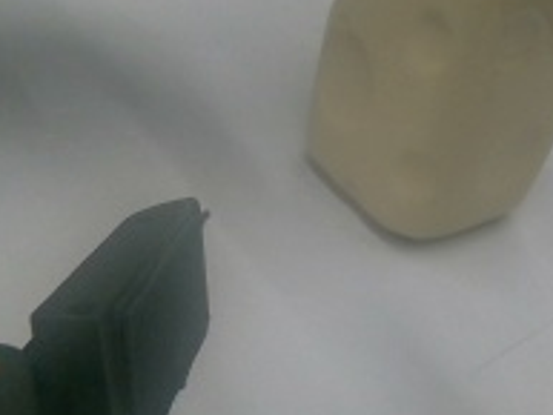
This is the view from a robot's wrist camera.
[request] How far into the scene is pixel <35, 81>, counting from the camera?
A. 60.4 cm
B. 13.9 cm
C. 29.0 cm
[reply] C. 29.0 cm
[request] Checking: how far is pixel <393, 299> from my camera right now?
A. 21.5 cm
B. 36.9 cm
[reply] A. 21.5 cm
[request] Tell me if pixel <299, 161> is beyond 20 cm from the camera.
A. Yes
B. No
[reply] A. Yes
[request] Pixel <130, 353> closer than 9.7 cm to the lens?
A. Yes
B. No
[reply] A. Yes
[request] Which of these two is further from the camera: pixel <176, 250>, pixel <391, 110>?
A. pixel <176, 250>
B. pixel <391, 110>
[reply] B. pixel <391, 110>
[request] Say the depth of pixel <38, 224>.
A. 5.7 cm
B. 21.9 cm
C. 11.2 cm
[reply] B. 21.9 cm
